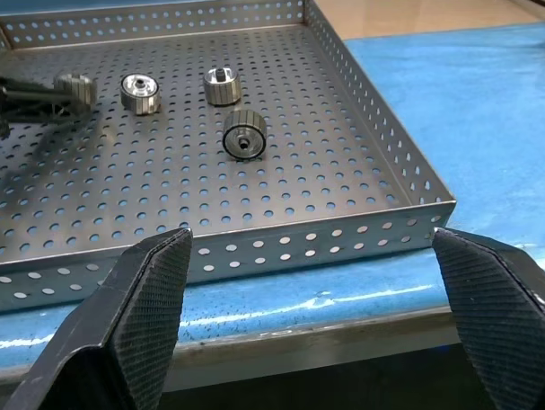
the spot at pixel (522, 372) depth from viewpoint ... 0.07 metres
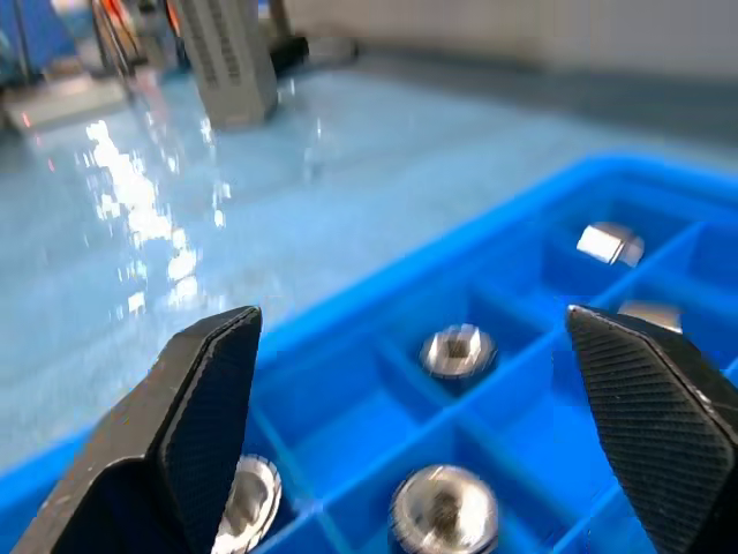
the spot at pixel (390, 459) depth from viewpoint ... 0.14 metres
